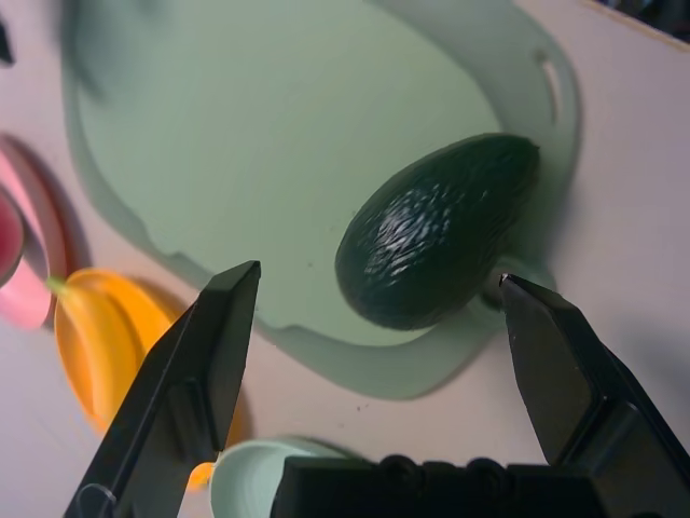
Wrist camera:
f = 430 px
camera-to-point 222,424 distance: 9.2 centimetres
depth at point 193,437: 8.5 centimetres
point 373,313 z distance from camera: 15.6 centimetres
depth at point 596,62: 15.3 centimetres
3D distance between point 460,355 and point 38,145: 37.8 centimetres
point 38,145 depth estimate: 35.7 centimetres
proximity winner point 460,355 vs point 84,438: point 460,355
